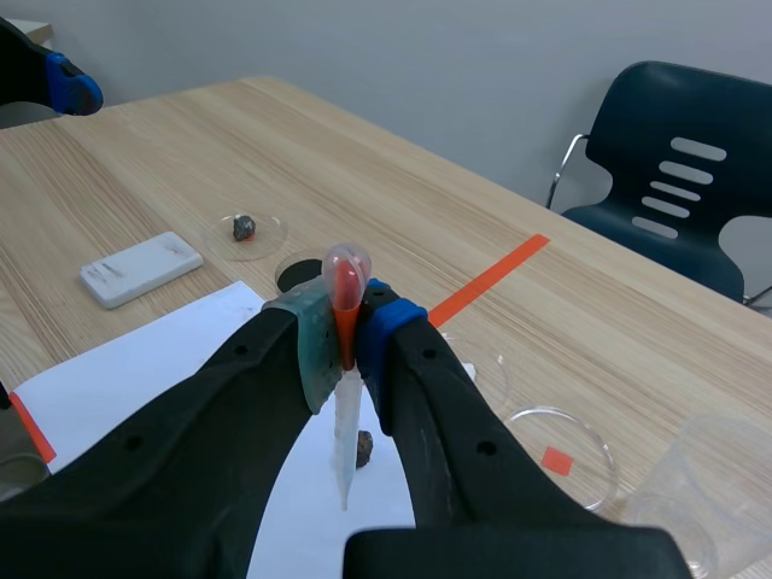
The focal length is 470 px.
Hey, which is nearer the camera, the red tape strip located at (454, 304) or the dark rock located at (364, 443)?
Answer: The closer one is the dark rock.
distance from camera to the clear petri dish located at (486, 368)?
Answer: Estimated at 426mm.
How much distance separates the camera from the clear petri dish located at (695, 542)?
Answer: Approximately 271mm.
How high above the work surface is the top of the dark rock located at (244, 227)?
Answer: Its top is 20mm up.
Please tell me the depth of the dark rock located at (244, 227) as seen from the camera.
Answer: Close to 522mm.
